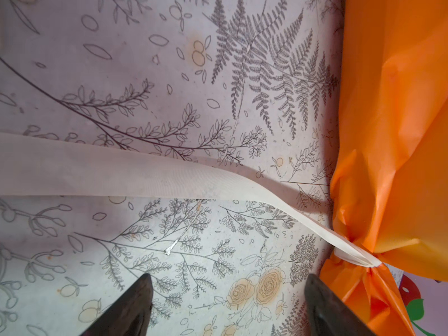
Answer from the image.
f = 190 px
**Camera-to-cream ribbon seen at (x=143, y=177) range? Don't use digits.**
Eleven centimetres

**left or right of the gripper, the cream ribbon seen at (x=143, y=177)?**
Left

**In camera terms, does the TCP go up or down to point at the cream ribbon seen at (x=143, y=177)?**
Up

